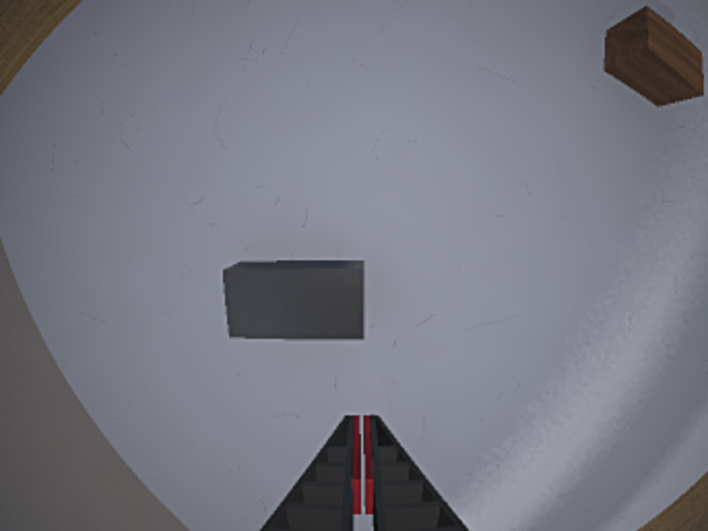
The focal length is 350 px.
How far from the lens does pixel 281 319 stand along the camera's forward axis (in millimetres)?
118

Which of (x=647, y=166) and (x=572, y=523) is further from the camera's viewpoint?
(x=572, y=523)

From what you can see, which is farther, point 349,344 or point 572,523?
point 572,523

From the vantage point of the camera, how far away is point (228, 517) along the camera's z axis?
160 millimetres

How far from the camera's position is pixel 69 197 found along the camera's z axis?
132mm

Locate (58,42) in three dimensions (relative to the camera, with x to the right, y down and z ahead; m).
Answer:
(-0.167, -0.128, 0.117)

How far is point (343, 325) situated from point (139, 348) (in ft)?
0.344

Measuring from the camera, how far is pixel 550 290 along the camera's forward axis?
13.4 centimetres

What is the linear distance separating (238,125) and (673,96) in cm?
19.8

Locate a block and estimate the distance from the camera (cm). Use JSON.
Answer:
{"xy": [296, 300], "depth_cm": 11.7}

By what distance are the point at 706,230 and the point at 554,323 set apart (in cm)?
12.4

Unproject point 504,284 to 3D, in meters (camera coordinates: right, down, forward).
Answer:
(0.062, 0.007, 0.134)

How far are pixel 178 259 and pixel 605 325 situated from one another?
199 mm

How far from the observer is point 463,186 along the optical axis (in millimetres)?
129

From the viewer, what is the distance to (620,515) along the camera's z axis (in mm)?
161

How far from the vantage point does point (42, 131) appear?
0.126 meters

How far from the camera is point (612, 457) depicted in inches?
5.90
